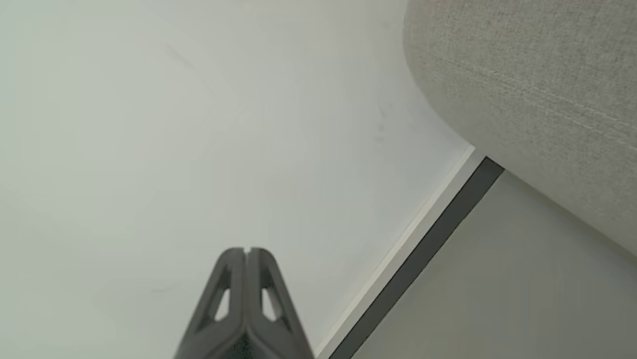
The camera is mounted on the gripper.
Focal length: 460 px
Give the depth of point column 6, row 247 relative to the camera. 21.8 inches
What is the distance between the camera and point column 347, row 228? 26.6 inches
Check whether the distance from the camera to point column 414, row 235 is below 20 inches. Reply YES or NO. NO
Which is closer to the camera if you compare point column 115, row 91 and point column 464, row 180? point column 115, row 91
